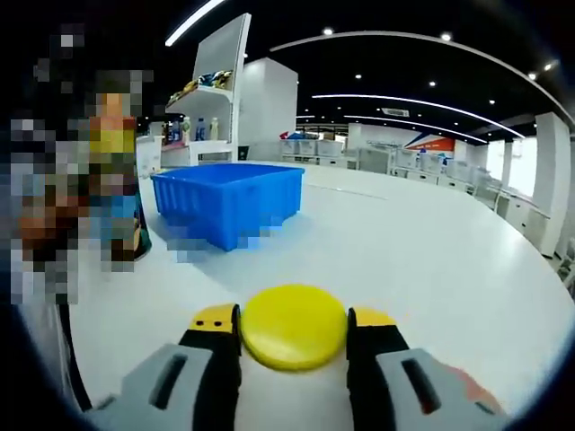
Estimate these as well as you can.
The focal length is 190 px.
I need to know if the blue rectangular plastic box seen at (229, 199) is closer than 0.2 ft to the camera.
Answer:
No
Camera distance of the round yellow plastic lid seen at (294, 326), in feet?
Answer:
0.3 ft
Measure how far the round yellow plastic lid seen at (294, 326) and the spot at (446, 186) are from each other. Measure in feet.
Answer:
7.8 ft
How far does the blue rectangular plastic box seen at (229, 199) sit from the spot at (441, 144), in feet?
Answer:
22.8 ft
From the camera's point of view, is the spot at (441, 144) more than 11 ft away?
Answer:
Yes
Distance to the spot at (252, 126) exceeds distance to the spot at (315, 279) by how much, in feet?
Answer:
8.3 ft
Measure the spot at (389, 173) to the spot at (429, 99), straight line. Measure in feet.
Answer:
11.6 ft
